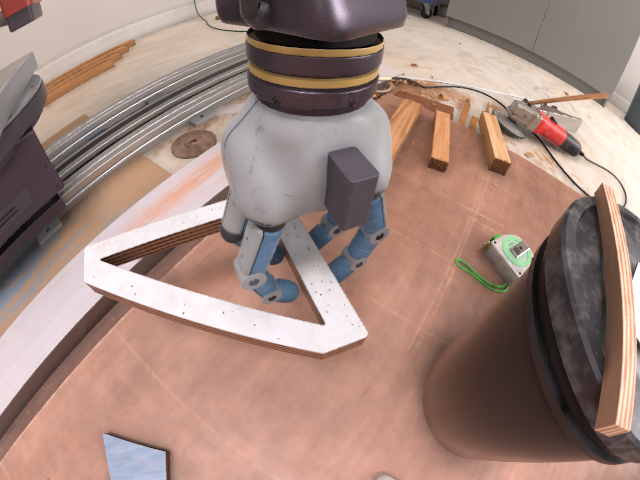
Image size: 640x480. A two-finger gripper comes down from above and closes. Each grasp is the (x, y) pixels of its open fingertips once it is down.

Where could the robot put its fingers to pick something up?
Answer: [[426, 136], [451, 144]]

